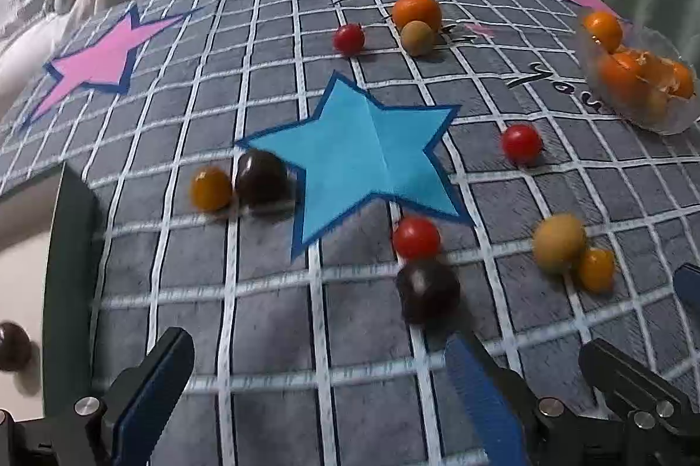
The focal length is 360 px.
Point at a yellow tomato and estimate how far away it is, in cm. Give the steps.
Location: (212, 188)
Edges: (211, 165), (211, 212)
Apparent size = 212 - 165 = 47 px
Real size: about 2.3 cm
Depth = focal length * real size / apparent size = 360 * 2.3 / 47 = 17.6 cm
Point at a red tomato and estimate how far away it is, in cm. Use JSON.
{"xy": [521, 142], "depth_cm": 16.5}
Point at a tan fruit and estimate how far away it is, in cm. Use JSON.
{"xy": [417, 39], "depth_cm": 22.2}
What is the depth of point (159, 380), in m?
0.086
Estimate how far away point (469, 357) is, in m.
0.096
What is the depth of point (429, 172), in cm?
17.8
